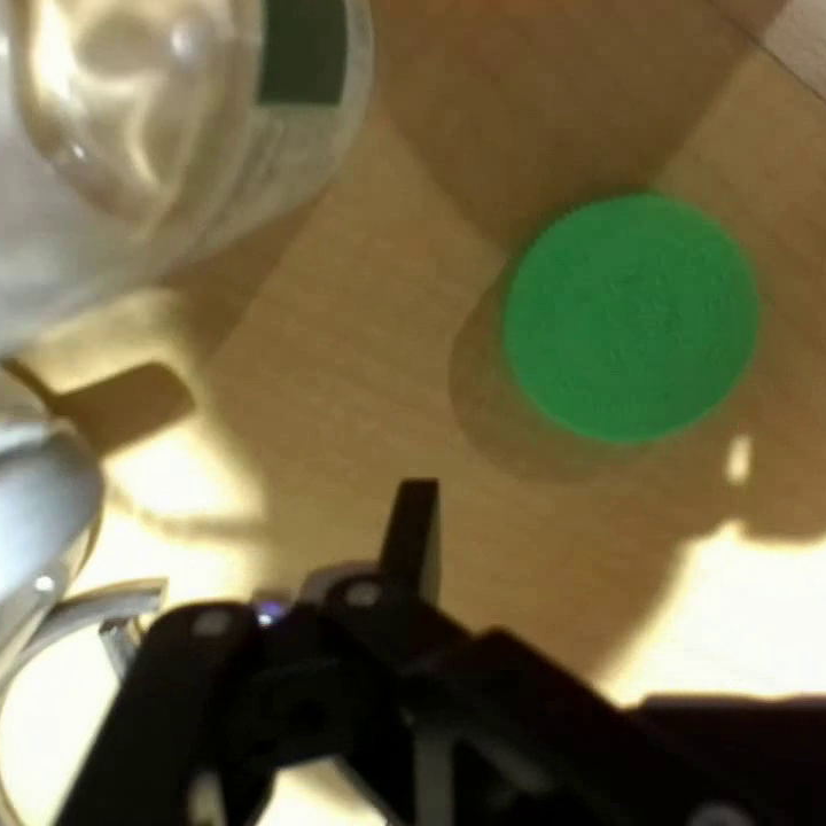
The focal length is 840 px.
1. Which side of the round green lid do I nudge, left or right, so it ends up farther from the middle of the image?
left
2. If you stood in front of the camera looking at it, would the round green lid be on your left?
yes
